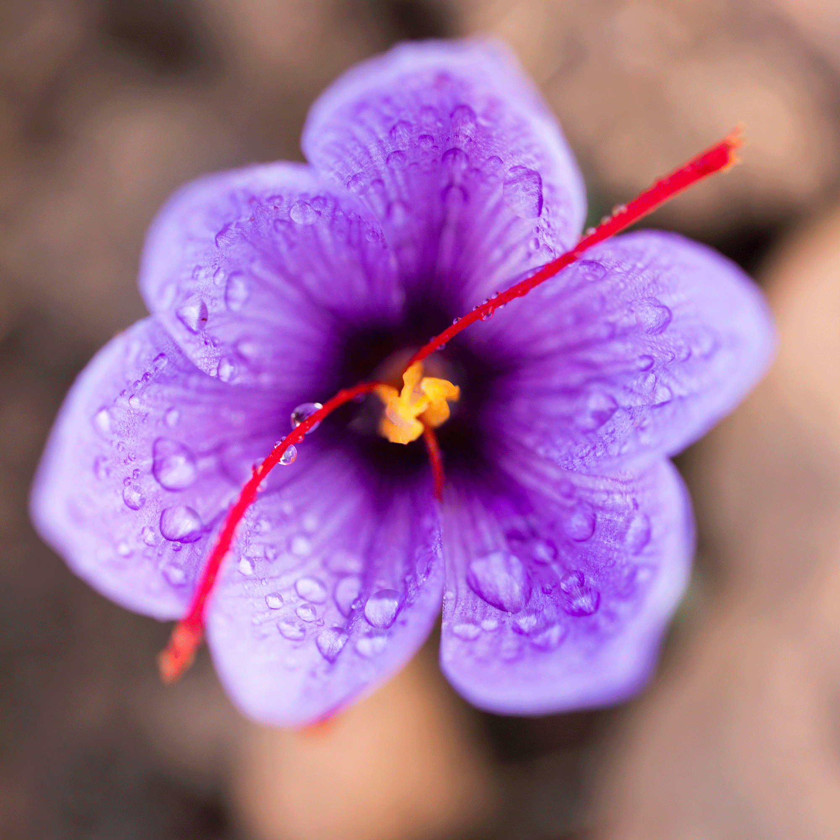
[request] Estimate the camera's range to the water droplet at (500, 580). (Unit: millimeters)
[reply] 82 mm
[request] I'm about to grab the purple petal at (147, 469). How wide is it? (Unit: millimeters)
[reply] 16 mm
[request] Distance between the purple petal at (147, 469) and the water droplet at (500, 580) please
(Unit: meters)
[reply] 0.023 m
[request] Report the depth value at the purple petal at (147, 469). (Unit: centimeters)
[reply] 8.0 cm
